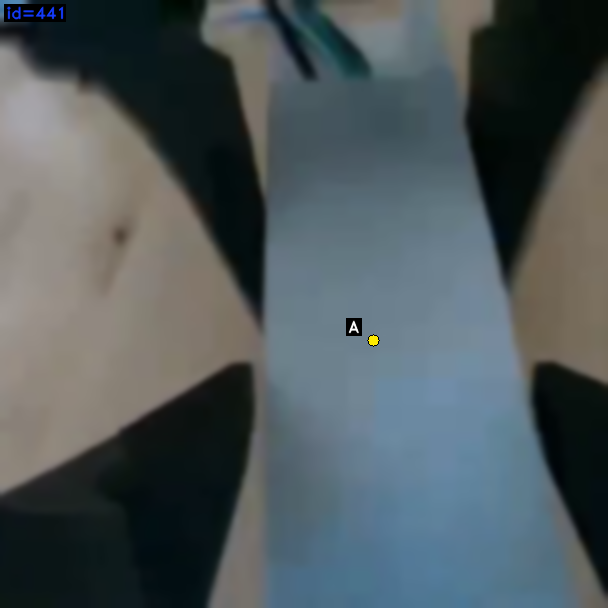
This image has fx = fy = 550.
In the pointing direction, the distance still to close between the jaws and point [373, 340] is 0.6 cm.
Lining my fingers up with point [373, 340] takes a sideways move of 0.6 cm left.
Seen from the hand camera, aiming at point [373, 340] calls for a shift up.
